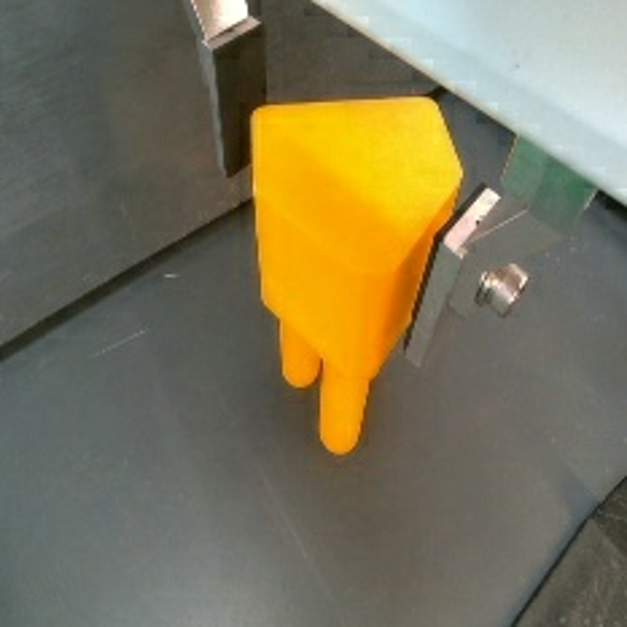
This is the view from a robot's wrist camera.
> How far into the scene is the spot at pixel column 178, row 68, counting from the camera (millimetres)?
232 millimetres
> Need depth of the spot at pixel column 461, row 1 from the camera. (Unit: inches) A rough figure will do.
3 inches
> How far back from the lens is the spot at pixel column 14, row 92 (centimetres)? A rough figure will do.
20 centimetres
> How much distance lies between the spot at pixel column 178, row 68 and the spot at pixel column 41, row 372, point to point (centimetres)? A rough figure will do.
14 centimetres
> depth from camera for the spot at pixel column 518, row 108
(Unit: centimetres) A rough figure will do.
7 centimetres
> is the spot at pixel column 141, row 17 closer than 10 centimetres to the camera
no
